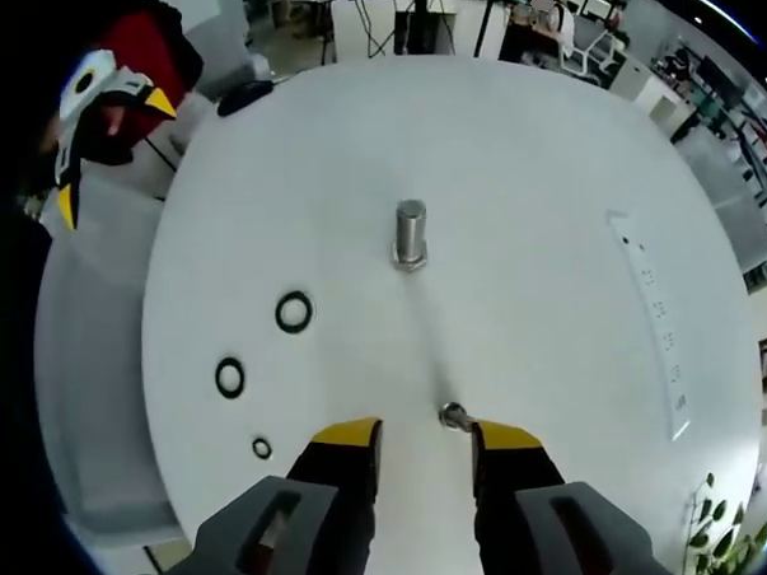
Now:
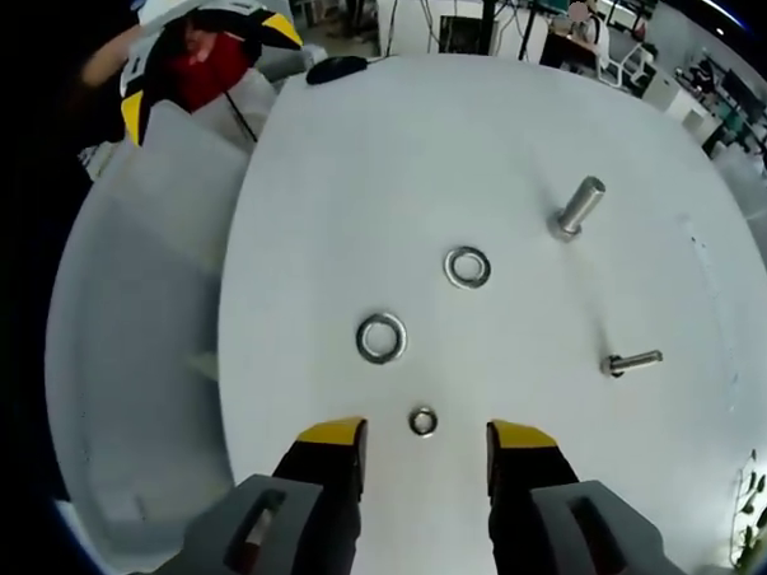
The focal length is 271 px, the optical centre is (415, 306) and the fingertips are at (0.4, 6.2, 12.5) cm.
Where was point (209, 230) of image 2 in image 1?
[140, 266]
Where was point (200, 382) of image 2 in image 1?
[137, 397]
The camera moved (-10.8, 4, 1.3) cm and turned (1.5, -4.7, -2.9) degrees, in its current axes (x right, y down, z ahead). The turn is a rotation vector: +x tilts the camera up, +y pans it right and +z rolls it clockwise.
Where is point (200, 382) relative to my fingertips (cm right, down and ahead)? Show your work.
Same point in image 1: (137, 397)
Lens distortion: too large to triangulate
Depth by eye ≈ 16.9 cm
Right of the camera ≈ -18.2 cm
Down from the camera ≈ 6.5 cm
From the fingertips = (right, down, depth) - fingertips = (-18.2, 6.5, 16.9) - (0.4, 6.2, 12.5) = (-18.6, 0.3, 4.4) cm
Between the fingers? no
